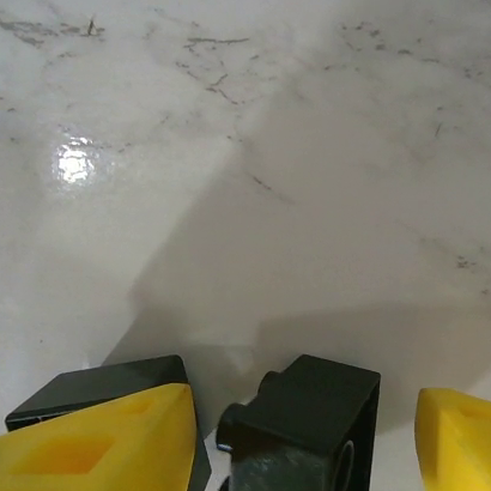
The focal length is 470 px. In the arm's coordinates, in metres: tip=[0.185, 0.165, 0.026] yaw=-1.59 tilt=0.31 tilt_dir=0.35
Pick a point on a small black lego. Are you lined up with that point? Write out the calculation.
Small black lego: at (305, 429)
Going straight down, the gripper lands at: (305, 410)
Gap right in the picture ≈ 0.002 m
Gap up in the picture ≈ 0.005 m (as if seen from straight overhead; perspective puts the point's pixel below the landing spot)
Picture right, in the arm's axes = (cos(yaw), sin(yaw)) = (cos(-1.59), sin(-1.59)) = (-0.019, -1.000)
Picture up, in the arm's axes = (-sin(yaw), cos(yaw)) = (1.000, -0.019)
Move = gap right × picture right + gap up × picture up = 0.002 × (-0.019, -1.000) + 0.005 × (1.000, -0.019) = (0.005, -0.002) m
Target = tip + move = (0.185, 0.165) + (0.005, -0.002) = (0.190, 0.163) m
Length of the move = √(0.005² + (-0.002)²) = 0.005 m
Lined up (within 0.02 m)? 0.005 < 0.02, so yes
